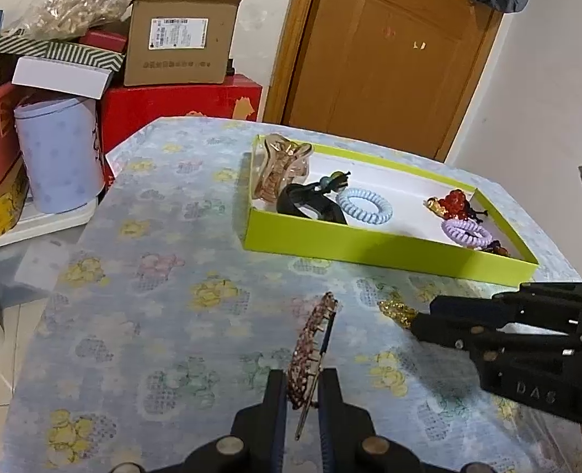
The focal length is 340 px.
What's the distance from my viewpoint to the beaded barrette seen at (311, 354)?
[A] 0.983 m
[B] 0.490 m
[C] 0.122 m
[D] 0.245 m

C

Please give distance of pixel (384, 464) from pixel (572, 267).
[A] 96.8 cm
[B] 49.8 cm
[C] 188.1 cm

B

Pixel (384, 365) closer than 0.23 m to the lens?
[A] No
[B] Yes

B

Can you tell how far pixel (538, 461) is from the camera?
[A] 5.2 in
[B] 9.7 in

A

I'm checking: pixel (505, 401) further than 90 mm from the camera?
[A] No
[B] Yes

B

